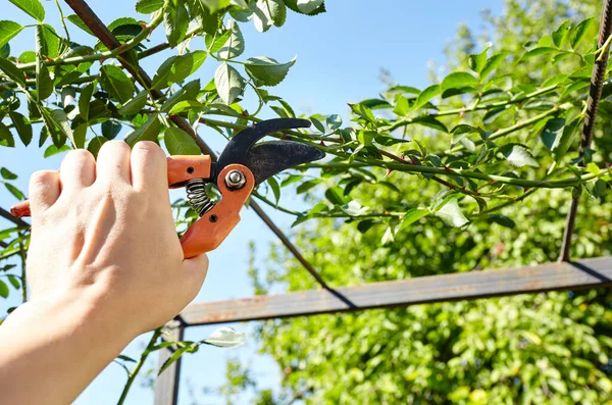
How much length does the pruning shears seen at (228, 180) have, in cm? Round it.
That's around 19 cm.

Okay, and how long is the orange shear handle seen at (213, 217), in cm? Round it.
Around 14 cm, longest side.

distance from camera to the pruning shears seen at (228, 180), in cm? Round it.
About 63 cm from the camera.

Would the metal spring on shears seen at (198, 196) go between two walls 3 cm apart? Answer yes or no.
Yes

